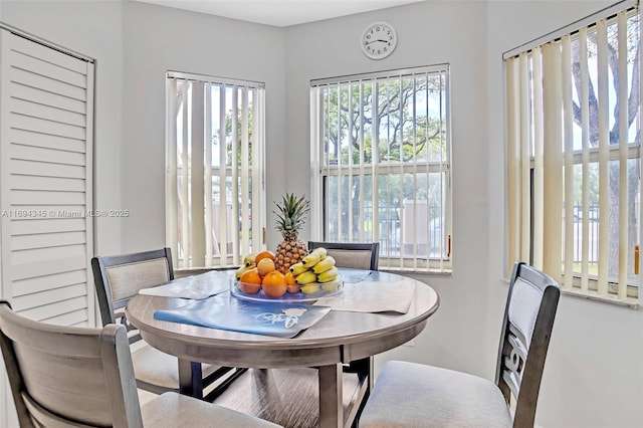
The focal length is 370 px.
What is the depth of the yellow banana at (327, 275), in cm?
147.6
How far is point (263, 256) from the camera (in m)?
1.59
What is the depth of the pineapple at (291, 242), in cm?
159.4
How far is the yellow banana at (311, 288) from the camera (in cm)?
143.8
